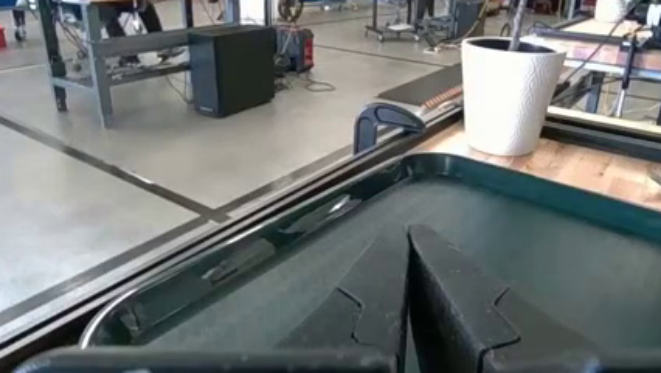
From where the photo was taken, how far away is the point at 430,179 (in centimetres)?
58.9

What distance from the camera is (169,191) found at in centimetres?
275.6

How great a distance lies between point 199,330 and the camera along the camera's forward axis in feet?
1.18

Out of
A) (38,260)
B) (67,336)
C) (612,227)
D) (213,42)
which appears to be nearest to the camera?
(67,336)

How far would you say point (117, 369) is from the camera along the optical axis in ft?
0.12

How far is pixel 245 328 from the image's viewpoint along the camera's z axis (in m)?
0.36

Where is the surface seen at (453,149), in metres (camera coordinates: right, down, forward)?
(0.169, -0.050, 0.673)

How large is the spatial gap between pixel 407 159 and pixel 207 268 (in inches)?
10.93

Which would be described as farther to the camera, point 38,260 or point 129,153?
point 129,153

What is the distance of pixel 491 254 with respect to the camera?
0.44 meters

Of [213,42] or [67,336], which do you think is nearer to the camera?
[67,336]

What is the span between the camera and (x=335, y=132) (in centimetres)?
363.1

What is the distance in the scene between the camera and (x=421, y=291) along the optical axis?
86 mm

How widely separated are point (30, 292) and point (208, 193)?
3.154 feet

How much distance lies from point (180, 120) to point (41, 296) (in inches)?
82.87

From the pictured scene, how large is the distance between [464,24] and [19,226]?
4.84m

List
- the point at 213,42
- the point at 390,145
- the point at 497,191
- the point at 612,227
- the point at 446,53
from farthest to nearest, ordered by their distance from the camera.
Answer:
the point at 446,53 > the point at 213,42 > the point at 390,145 > the point at 497,191 > the point at 612,227

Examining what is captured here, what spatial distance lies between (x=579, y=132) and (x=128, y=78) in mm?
3906

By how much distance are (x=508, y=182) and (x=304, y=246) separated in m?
0.24

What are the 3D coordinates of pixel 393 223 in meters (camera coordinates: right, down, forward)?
(0.063, 0.036, 0.496)

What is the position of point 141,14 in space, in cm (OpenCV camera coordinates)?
(-135.4, -124.1, 365.8)

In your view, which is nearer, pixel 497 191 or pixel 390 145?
pixel 497 191

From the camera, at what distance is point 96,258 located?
2.19m
